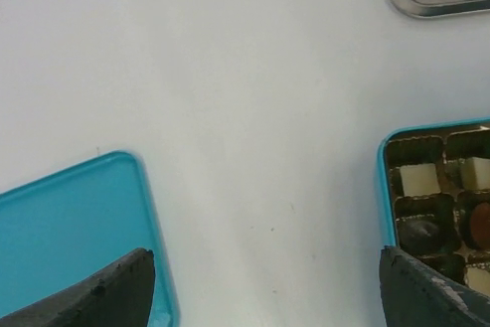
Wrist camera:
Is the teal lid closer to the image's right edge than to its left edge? no
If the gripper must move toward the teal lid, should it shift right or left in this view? left
